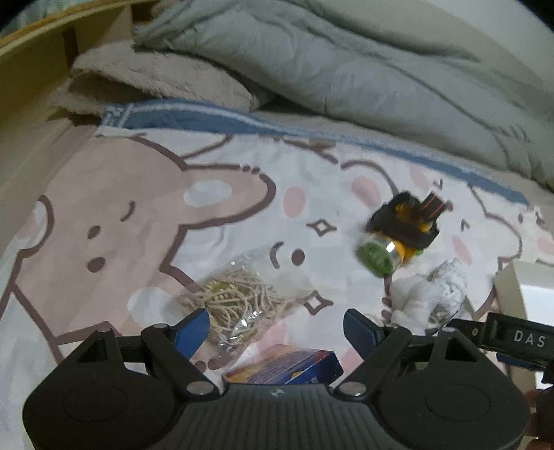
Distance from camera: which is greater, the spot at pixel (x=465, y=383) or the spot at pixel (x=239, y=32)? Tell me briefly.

I think the spot at pixel (x=239, y=32).

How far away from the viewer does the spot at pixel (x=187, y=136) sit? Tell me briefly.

The camera is 37.1cm from the spot at pixel (x=187, y=136).

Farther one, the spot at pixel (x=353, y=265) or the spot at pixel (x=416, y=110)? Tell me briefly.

The spot at pixel (x=416, y=110) is more distant.

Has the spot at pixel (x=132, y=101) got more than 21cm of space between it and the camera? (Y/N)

Y

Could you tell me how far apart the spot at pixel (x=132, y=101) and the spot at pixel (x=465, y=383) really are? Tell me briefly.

They're about 57.3cm apart.

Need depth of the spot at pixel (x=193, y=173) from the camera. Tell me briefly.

About 33.8cm.

